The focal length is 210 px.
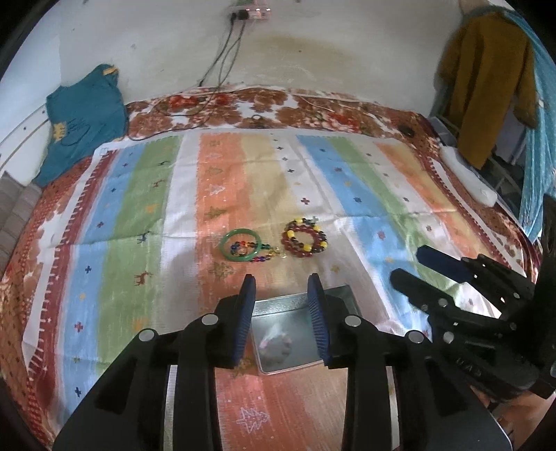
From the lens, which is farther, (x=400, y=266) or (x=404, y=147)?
(x=404, y=147)

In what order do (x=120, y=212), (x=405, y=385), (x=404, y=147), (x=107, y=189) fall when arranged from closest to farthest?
1. (x=405, y=385)
2. (x=120, y=212)
3. (x=107, y=189)
4. (x=404, y=147)

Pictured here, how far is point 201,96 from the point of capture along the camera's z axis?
2.503 ft

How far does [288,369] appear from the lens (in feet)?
0.66

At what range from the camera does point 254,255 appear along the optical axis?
367 millimetres

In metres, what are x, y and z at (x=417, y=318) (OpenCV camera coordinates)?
(0.255, 0.168, 0.315)

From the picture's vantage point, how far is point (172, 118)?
663 mm

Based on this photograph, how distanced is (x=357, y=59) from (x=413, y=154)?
0.55 m

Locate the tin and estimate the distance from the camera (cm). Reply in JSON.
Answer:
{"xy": [295, 333], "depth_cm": 28.3}

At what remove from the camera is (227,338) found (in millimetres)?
68

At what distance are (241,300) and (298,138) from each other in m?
0.68

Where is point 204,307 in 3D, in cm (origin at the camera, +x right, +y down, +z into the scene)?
(-11.5, 11.7, 28.6)

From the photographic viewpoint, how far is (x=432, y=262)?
0.499 ft

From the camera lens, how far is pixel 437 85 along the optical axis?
84.2cm

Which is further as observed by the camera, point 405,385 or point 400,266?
point 400,266

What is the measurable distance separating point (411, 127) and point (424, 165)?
1.055 ft

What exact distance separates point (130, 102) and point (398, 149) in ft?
4.11

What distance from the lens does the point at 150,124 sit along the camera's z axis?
0.63m
